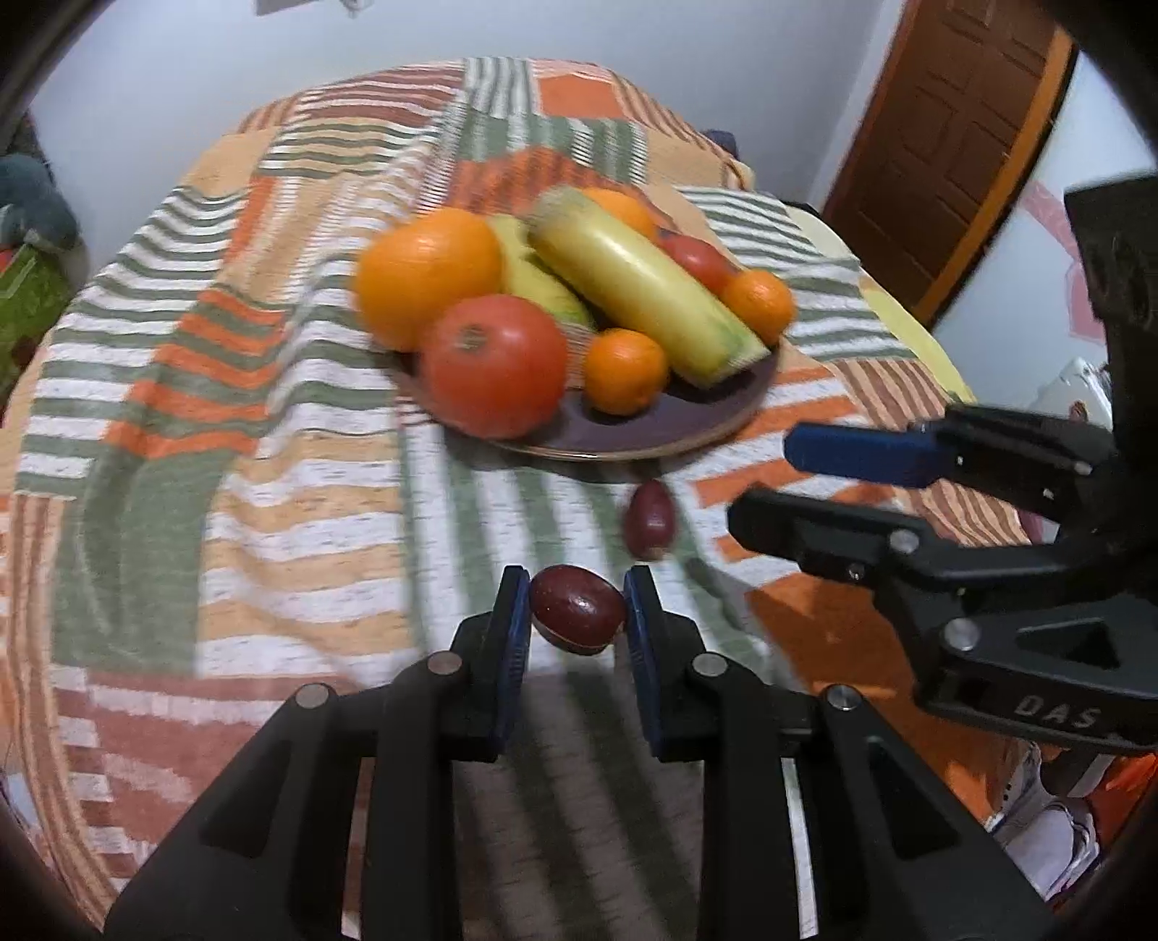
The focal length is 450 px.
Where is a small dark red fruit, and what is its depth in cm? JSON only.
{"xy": [577, 609], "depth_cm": 11.1}
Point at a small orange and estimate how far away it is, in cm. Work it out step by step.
Position in the image: (624, 367)
Endpoints: (626, 329), (626, 415)
Apparent size = 415 − 329 = 86 px
True size ≈ 3.3 cm
Distance from the camera = focal length × true size ÷ apparent size = 450 × 3.3 ÷ 86 = 17.3 cm
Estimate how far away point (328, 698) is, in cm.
6.3
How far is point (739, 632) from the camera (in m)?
0.132
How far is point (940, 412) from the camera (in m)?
0.225
